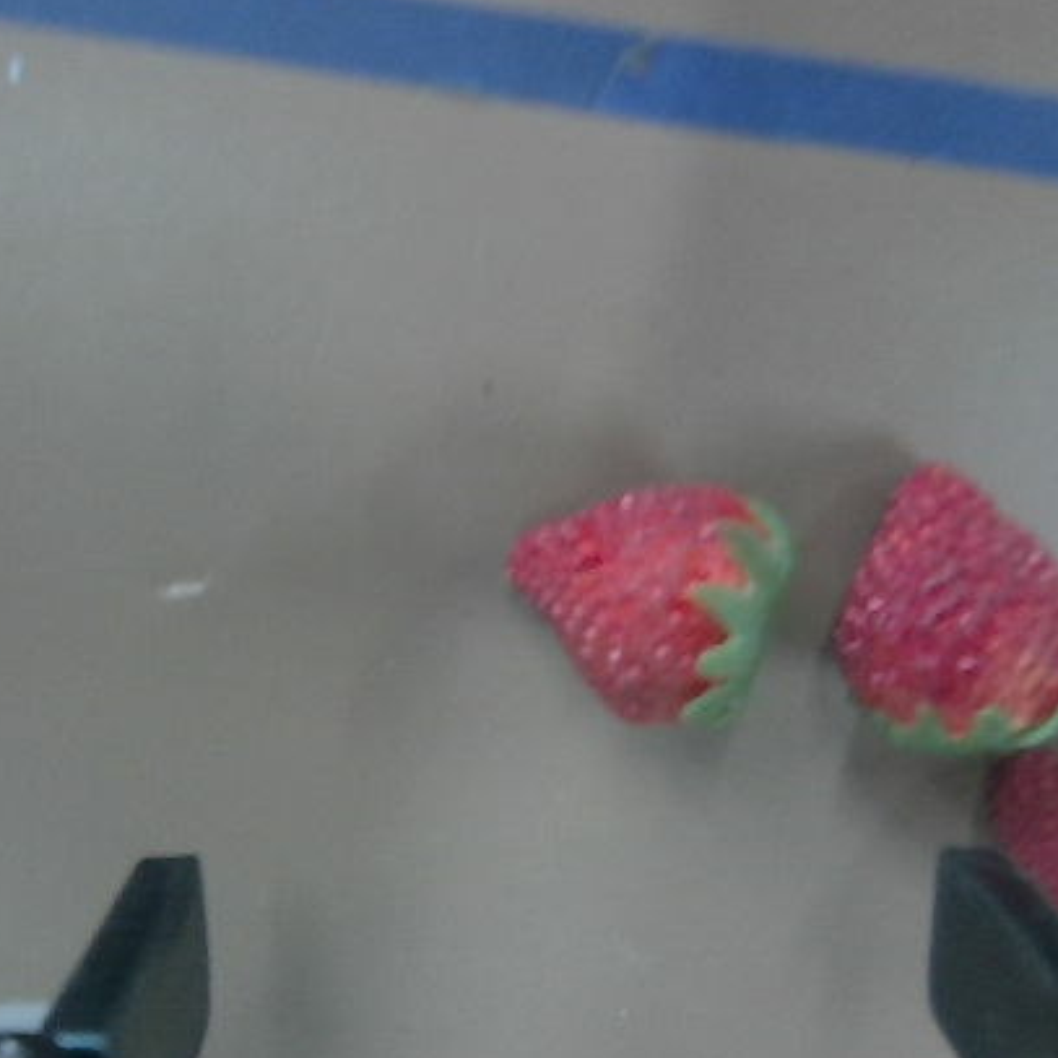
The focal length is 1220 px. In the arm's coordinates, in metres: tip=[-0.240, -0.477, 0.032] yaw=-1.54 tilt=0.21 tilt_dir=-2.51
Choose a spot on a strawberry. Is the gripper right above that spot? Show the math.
Strawberry: pixel (656, 580)
Spot straight below the gripper: (533, 766)
Error right in the image ≈ 0.011 m
Error up in the image ≈ 0.040 m
Image right, in the arm's axes = (cos(yaw), sin(yaw)) = (cos(-1.54), sin(-1.54)) = (0.031, -1.000)
Image up, in the arm's axes = (-sin(yaw), cos(yaw)) = (1.000, 0.031)
Move = error right × image right + error up × image up = 0.011 × (0.031, -1.000) + 0.040 × (1.000, 0.031) = (0.040, -0.010) m
New position = tip + move = (-0.240, -0.477) + (0.040, -0.010) = (-0.200, -0.487) m
Distance to move = √(0.040² + (-0.010)²) = 0.041 m
Lined up (within 0.02 m)? 0.041 ≥ 0.02, so no
